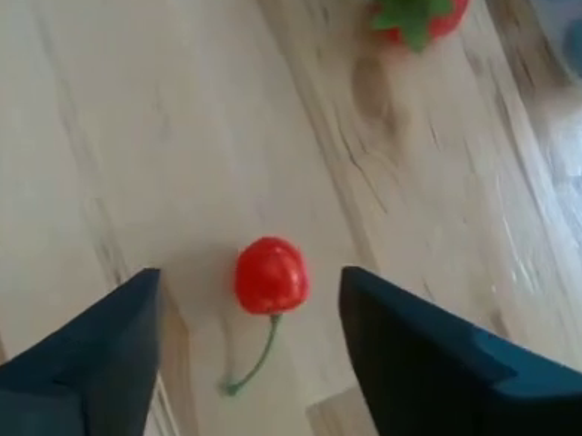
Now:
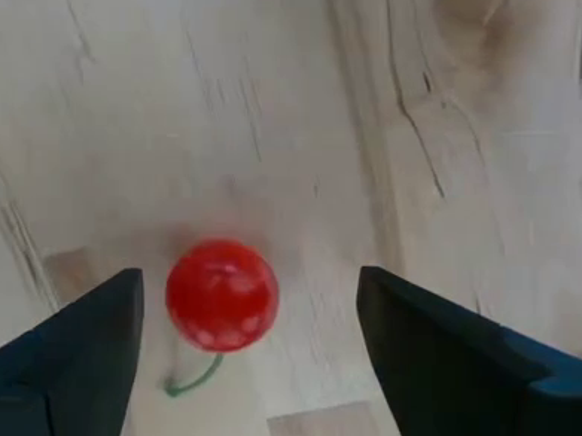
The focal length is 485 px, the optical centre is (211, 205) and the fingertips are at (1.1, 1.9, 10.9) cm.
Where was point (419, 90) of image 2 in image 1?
[359, 150]
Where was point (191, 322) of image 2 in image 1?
[255, 294]
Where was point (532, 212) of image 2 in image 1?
[436, 219]
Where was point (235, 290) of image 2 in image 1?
[285, 263]
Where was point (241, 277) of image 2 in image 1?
[287, 258]
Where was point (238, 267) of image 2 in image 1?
[284, 249]
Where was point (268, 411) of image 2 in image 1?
[306, 400]
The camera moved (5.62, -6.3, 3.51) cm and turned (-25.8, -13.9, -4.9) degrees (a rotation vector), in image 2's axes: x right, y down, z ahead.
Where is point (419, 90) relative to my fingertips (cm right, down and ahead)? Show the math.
Same point in image 1: (359, 150)
Lens distortion: small
Corrected for the turn = (359, 150) rotated by (25.8, 13.9, 4.9) degrees = (563, -103)
Disparity in y = -103 - 90 = -193 px
Pixels from centre = -103 - 205 = -308 px
Depth = (focal length · move down - pixels from centre · move ahead) / disparity = (485 · (-6.3) - (-308) · 3.51) / (-193) = (-3055.5 - (-1081.08)) / (-193) = -1974.42 / (-193) = 10.2 cm
Right of the camera = (x - centre x) · depth / focal length = (419 - 211) · 10.2 / 485 = 4.4 cm
Down from the camera = (y - centre y) · depth / focal length = (90 - 205) · 10.2 / 485 = -2.4 cm
Offset = (right, down, depth) - fingertips = (4.4, -2.4, 10.2) - (1.1, 1.9, 10.9) = (3.3, -4.3, -0.7) cm
Would the fingertips close on that exact spot? no
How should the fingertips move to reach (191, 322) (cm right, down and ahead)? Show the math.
Same point in image 1: (255, 294)
Lens distortion: small
Corrected for the turn = (255, 294) rotated by (25.8, 13.9, 4.9) degrees = (384, 79)
Disparity in y = 79 - 322 = -243 px
Pixels from centre = 79 - 205 = -126 px
Depth = (focal length · move down - pixels from centre · move ahead) / disparity = (485 · (-6.3) - (-126) · 3.51) / (-243) = (-3055.5 - (-442.26)) / (-243) = -2613.24 / (-243) = 10.8 cm
Right of the camera = (x - centre x) · depth / focal length = (191 - 211) · 10.8 / 485 = -0.4 cm
Down from the camera = (y - centre y) · depth / focal length = (322 - 205) · 10.8 / 485 = 2.6 cm
Offset = (right, down, depth) - fingertips = (-0.4, 2.6, 10.8) - (1.1, 1.9, 10.9) = (-1.5, 0.7, -0.1) cm
Would the fingertips close on that exact spot? yes
